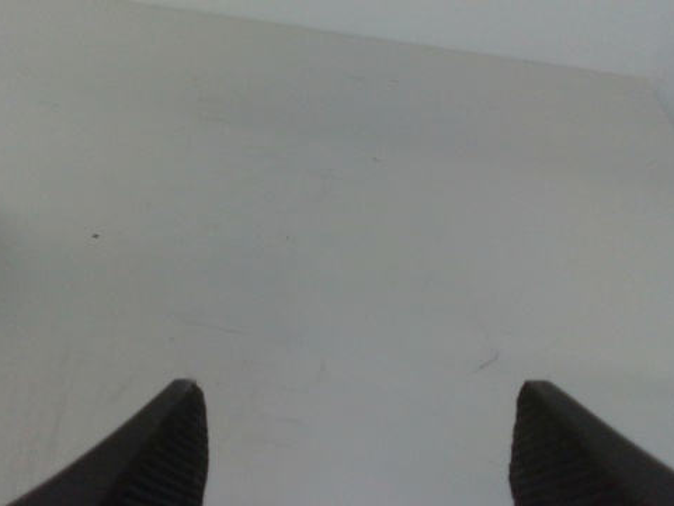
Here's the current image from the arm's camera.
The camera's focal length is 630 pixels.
How far from pixel (166,106) is pixel (257,78)?
a) 5 cm b) 15 cm c) 9 cm d) 26 cm
-> c) 9 cm
Tell me the distance from the camera to pixel (494,373).
a) 21 cm b) 31 cm
-> b) 31 cm
Distance of pixel (494,373) relative to pixel (444,210)?
a) 9 cm b) 13 cm
-> b) 13 cm
What's farther from the viewpoint: pixel (389,229) or pixel (257,78)?
a) pixel (389,229) b) pixel (257,78)
-> b) pixel (257,78)
Depth estimate for pixel (166,106), please.
a) 19 cm b) 47 cm c) 30 cm
-> b) 47 cm
Which is nearer to the camera, would you say: pixel (367,381) or pixel (181,217)?
a) pixel (181,217) b) pixel (367,381)
-> b) pixel (367,381)
What is the distance between the camera and pixel (444,210)?
a) 64 cm b) 40 cm
-> b) 40 cm
